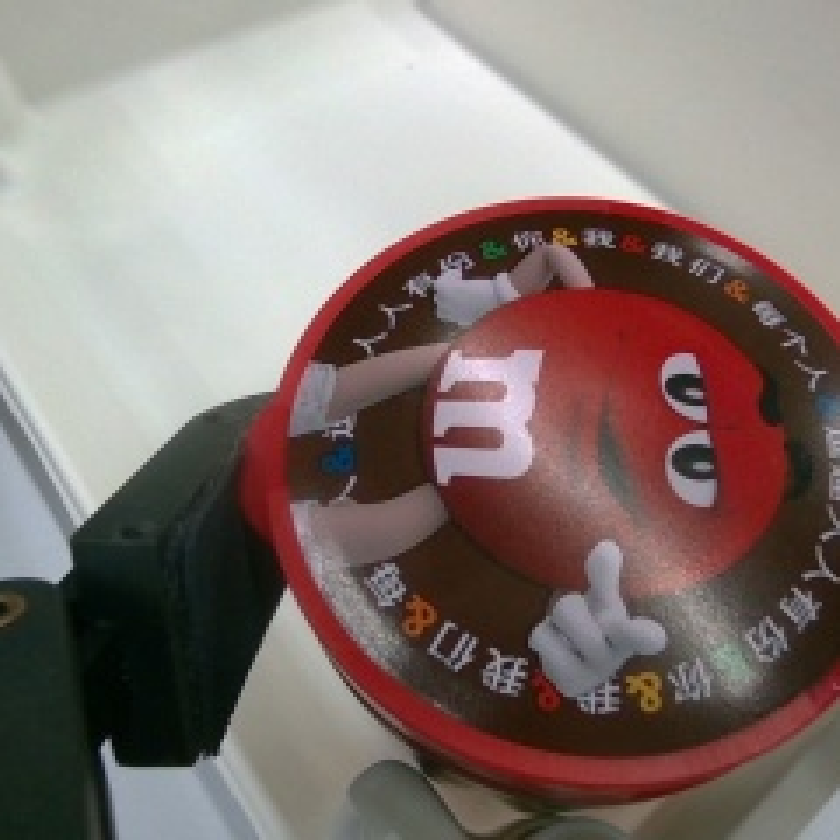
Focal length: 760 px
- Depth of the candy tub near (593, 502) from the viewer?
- 73 millimeters.
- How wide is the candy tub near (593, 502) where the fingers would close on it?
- 64 millimeters.
